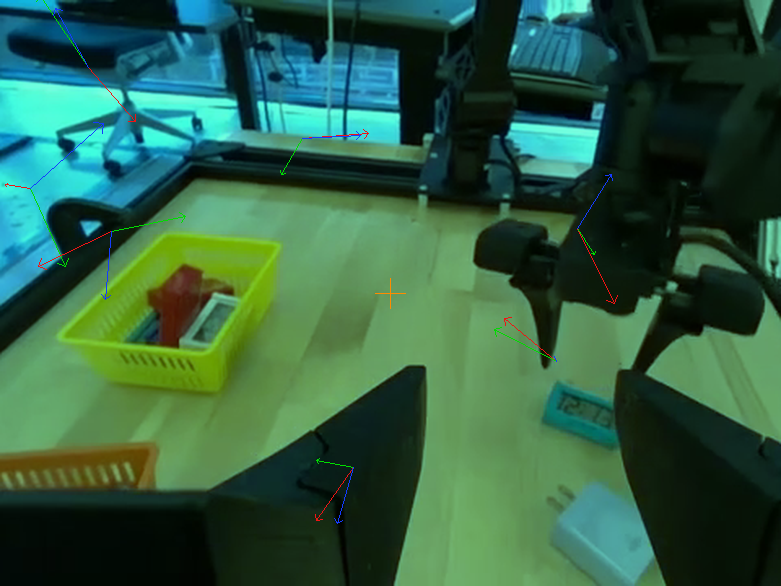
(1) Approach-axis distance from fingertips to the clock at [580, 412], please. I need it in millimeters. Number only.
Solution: 263
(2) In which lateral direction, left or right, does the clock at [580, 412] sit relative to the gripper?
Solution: right
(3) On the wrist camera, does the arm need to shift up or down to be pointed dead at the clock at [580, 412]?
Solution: down
